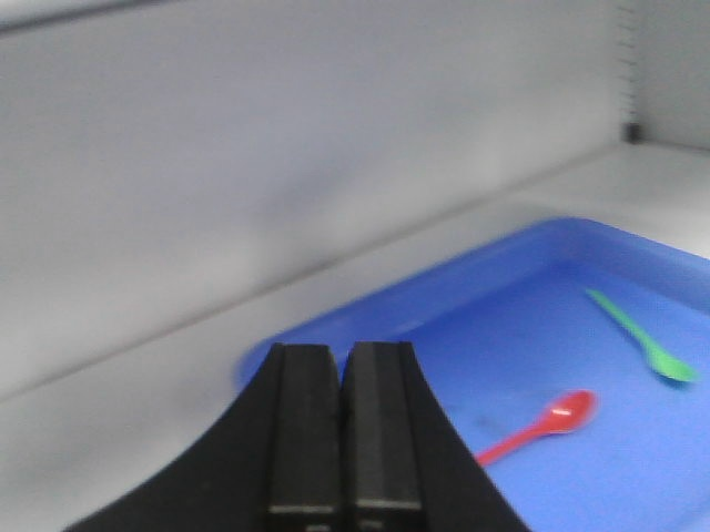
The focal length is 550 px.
[request] Say which is more distant from the camera: the surface at [294, 216] or the surface at [442, 362].
[reply] the surface at [294, 216]
[request] Is it the case that the surface at [598, 257] lies farther from the camera than the surface at [647, 498]? (Y/N)
[reply] Y
[request] From the camera, how far is the surface at [466, 428]?
[reply] 326mm
[request] Judge whether the surface at [111, 447] lies more than 900mm away from the camera. (Y/N)
[reply] N
[request] Guess how far the surface at [475, 304] is from the lens.
[reply] 437mm
[request] How far is the surface at [647, 498] to the surface at [475, 304]?
[reply] 193mm
[request] Measure the surface at [111, 447] to the surface at [466, 428], straight line.
[reply] 241mm
